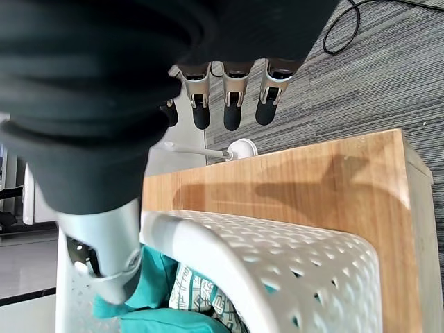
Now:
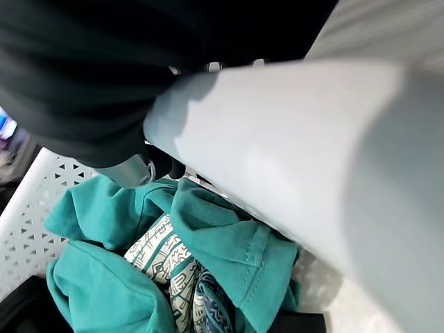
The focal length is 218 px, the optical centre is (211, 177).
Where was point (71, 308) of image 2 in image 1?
out of view
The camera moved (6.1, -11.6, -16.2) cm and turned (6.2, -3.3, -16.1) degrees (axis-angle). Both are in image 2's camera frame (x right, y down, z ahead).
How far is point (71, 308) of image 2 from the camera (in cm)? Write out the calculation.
Match in image 1: out of view, so can't triangulate
Estimated depth ≈ 15.3 cm
